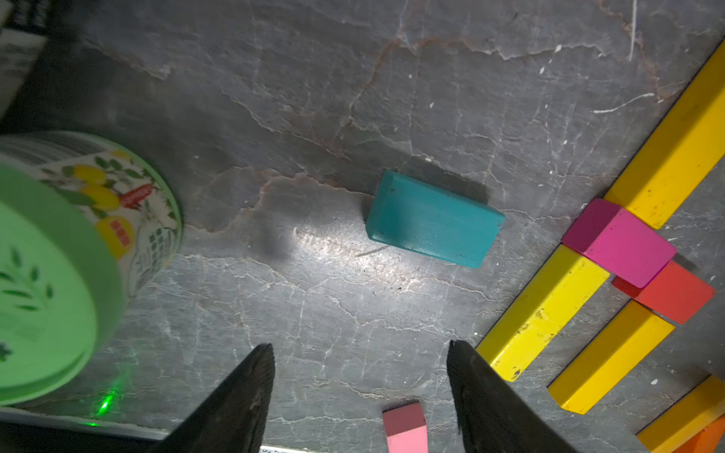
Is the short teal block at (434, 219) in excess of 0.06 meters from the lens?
Yes
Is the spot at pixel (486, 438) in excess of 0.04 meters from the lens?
Yes
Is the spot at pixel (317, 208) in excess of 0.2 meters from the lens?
No
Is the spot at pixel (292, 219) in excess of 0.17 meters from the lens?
No
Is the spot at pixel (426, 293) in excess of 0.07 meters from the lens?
Yes
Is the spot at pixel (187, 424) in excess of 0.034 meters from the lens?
Yes
